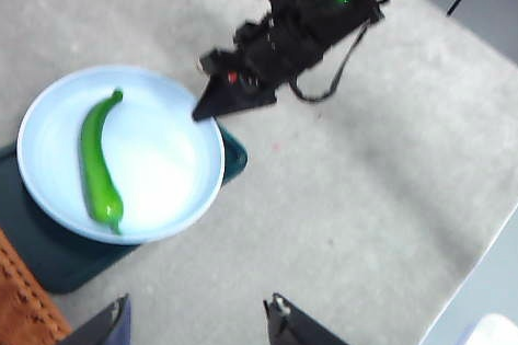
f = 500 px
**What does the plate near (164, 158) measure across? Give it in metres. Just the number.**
0.205

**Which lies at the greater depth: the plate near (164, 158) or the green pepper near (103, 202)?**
plate

